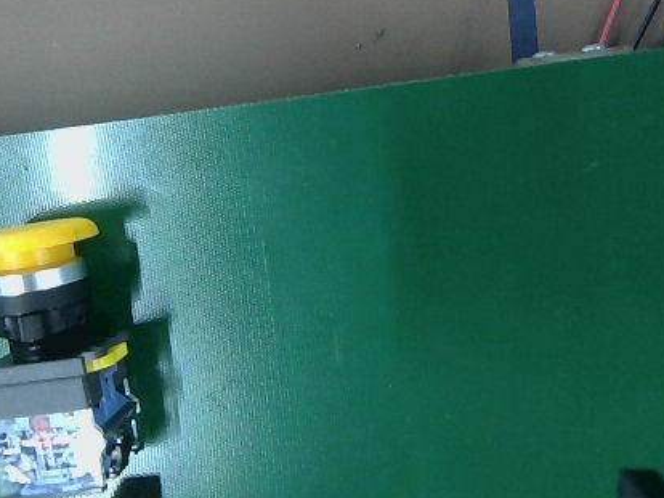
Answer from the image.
Report the depth value at the spot at pixel (619, 426). 22.4cm
Pick the farther one: the spot at pixel (392, 57) or the spot at pixel (289, 158). The spot at pixel (392, 57)
camera to the spot at pixel (369, 113) distance pls 22.6cm
How far would I have to move to get from the spot at pixel (656, 76) to the spot at pixel (318, 190) in a straight line? 10.5cm
Let me check the distance from the spot at pixel (619, 426) to the spot at pixel (392, 57). 16.0cm
